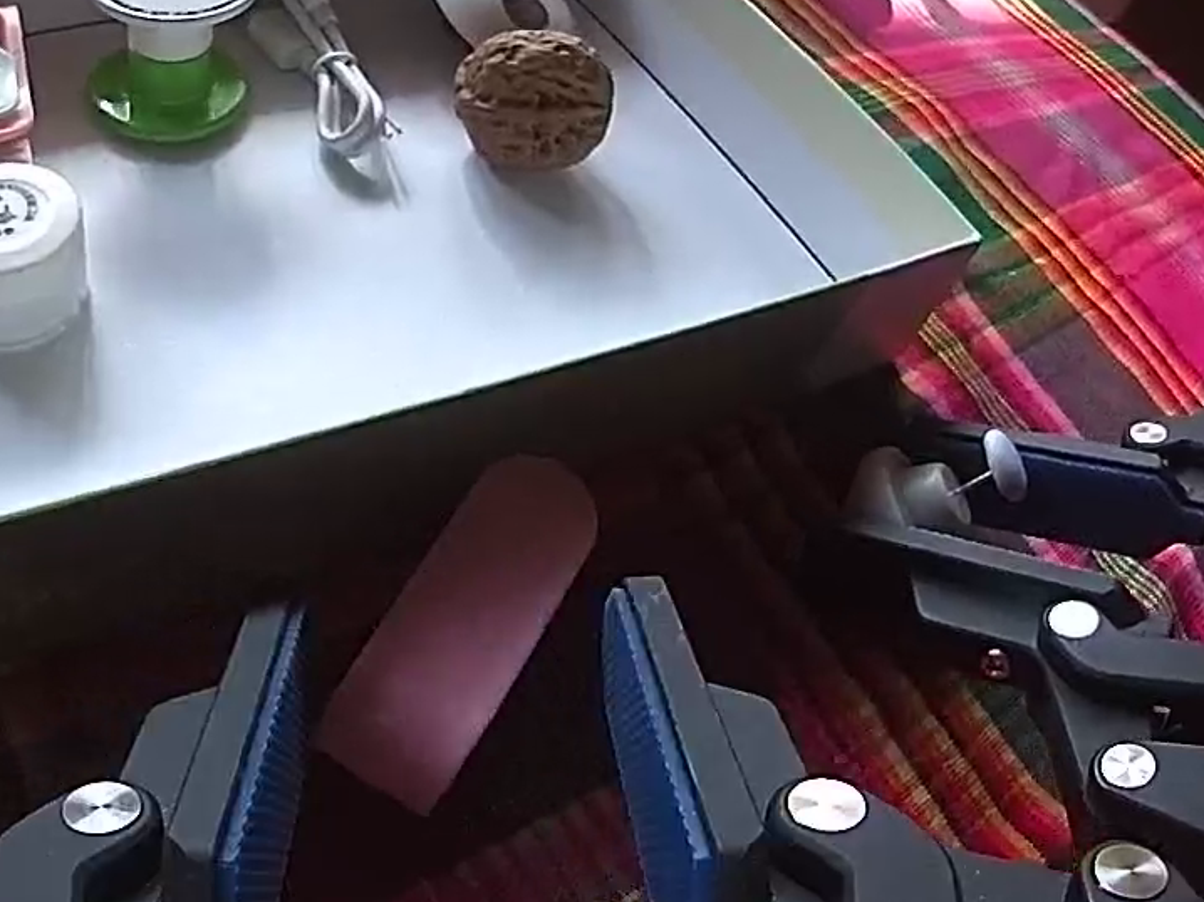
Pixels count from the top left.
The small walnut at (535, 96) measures 3cm across.
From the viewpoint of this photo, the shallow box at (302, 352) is 17cm away.
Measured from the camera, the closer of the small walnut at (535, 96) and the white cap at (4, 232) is the white cap.
